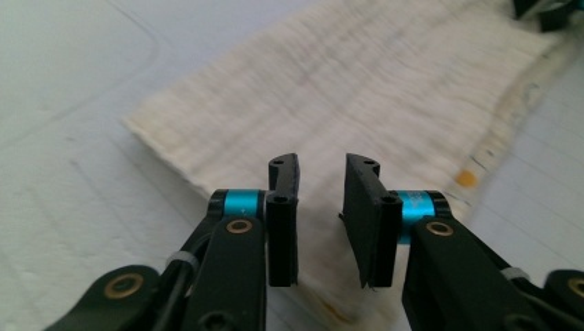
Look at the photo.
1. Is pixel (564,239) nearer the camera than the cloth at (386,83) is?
yes
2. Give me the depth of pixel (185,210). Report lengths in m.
0.13 metres
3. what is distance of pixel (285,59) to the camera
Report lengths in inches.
7 inches
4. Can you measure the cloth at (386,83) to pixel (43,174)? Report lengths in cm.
19 centimetres
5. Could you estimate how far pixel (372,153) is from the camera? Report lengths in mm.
153 millimetres
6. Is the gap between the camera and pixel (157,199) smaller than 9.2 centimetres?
no
